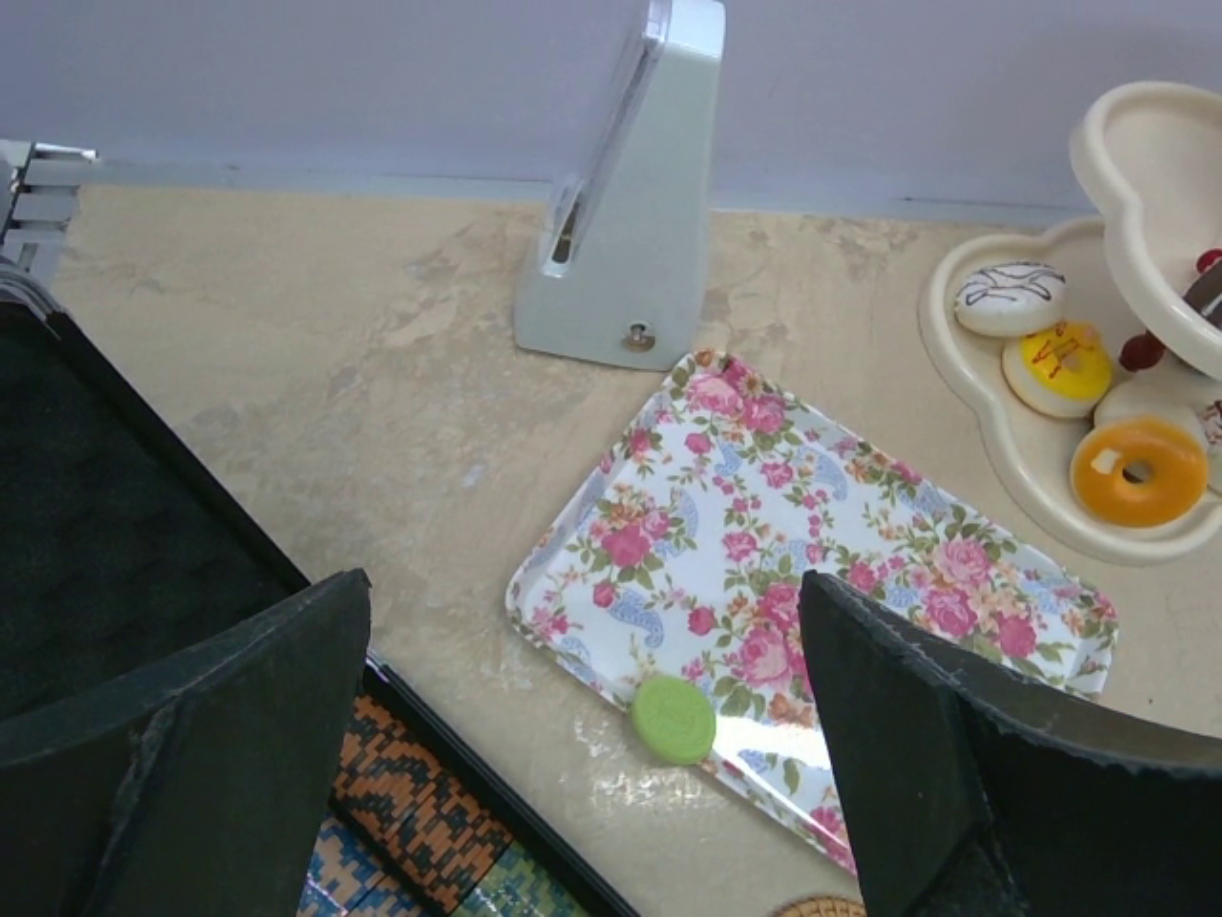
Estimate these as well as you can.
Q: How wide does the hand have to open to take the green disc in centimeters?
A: roughly 4.4 cm
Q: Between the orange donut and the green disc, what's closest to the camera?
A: the green disc
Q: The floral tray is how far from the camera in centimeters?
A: roughly 43.7 cm
